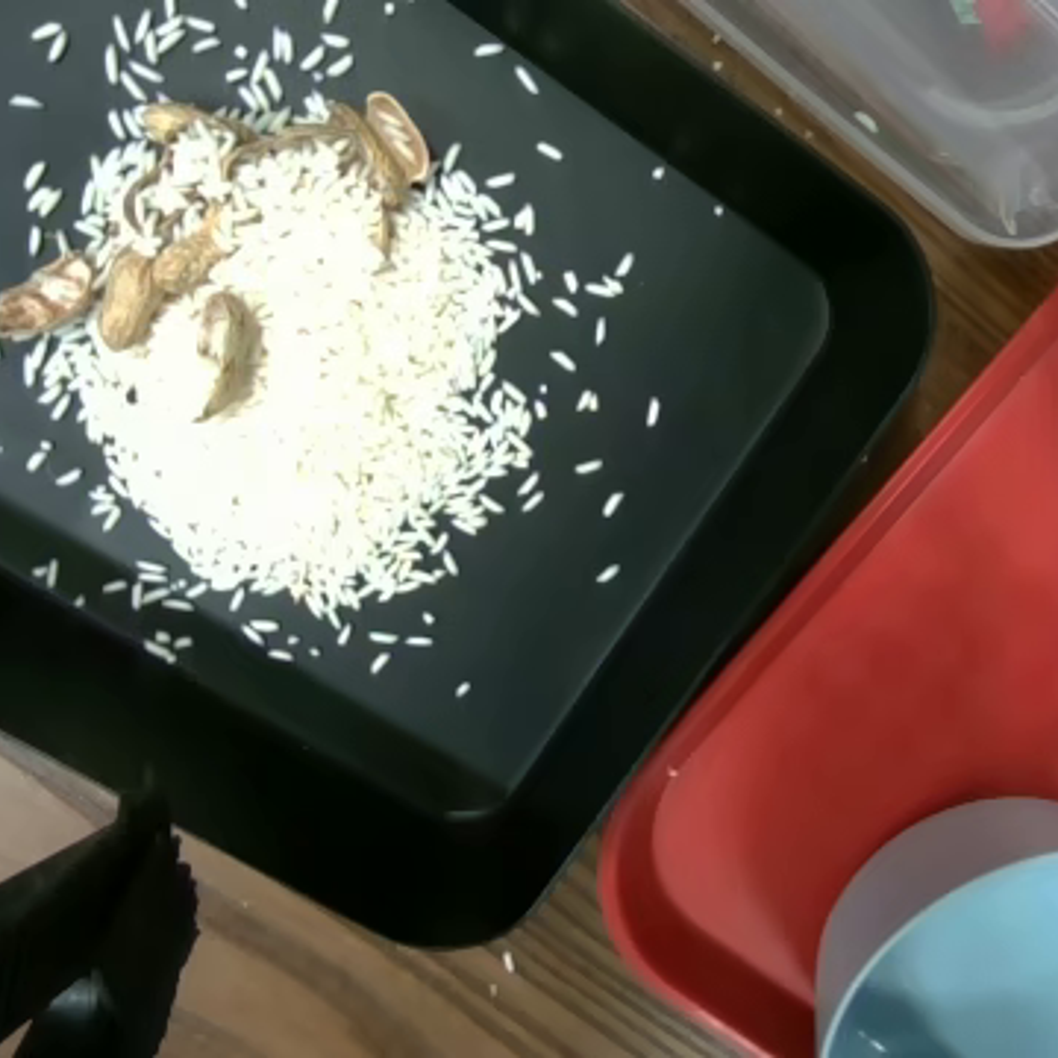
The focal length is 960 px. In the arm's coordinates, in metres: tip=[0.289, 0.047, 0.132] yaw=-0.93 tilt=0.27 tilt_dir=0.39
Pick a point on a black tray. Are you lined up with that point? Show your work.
Black tray: at (412, 797)
Spot straight below the gripper: (603, 558)
Offset right in the picture ≈ -0.049 m
Offset up in the picture ≈ -0.063 m
Picture right, in the arm's axes = (cos(yaw), sin(yaw)) = (cos(-0.93), sin(-0.93)) = (0.598, -0.802)
Picture up, in the arm's axes = (-sin(yaw), cos(yaw)) = (0.802, 0.598)
Move = offset right * picture right + offset up * picture up = -0.049 * (0.598, -0.802) + (-0.063) * (0.802, 0.598) = (-0.080, 0.002) m
Goal = tip + move = (0.289, 0.047) + (-0.080, 0.002) = (0.209, 0.049) m
Length of the move = sqrt((-0.080)^2 + 0.002^2) = 0.080 m
Lined up (within 0.02 m)? 0.080 >= 0.02, so no
